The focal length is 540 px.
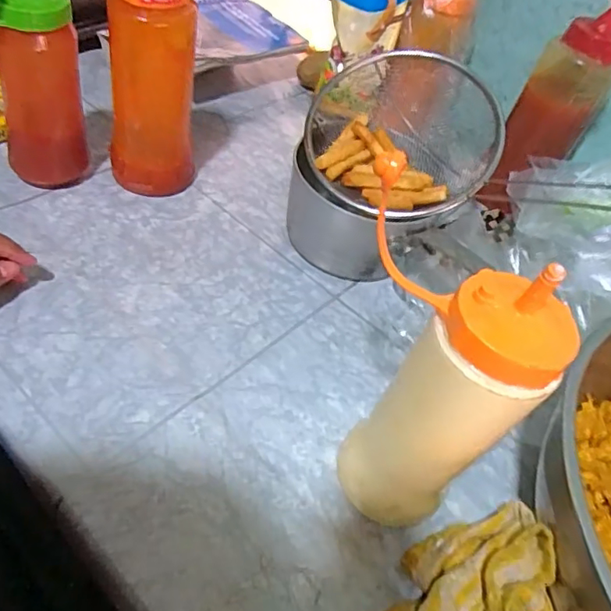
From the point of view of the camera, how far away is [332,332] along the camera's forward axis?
0.49 metres

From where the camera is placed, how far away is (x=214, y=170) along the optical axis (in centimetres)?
60.6

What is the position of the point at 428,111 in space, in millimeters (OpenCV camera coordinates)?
(149, -239, 674)

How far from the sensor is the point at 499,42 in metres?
0.65

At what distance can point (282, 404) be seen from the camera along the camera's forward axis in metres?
0.43

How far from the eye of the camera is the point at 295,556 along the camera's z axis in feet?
1.18

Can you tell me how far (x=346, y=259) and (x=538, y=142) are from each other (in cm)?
26.1

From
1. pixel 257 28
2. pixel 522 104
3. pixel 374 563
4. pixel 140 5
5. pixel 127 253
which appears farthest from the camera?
pixel 257 28

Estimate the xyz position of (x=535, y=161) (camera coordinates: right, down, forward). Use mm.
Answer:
(214, -137, 527)

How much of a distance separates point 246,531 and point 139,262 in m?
0.26

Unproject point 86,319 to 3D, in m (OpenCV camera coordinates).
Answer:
(-0.183, 0.012, 0.436)

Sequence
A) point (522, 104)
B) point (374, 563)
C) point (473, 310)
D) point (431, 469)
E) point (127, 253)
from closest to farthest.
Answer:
point (473, 310) < point (431, 469) < point (374, 563) < point (127, 253) < point (522, 104)

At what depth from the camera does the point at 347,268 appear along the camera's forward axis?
0.52 m

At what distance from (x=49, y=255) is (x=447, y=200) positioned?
0.36 m

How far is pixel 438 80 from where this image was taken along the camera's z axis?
2.115 ft

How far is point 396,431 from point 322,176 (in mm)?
258

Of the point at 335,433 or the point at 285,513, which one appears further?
the point at 335,433

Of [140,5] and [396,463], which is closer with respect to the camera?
[396,463]

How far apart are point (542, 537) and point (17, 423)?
0.34 meters

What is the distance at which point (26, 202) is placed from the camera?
506 millimetres

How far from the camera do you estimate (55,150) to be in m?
0.49

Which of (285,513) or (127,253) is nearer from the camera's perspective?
(285,513)

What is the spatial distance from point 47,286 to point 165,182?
163mm
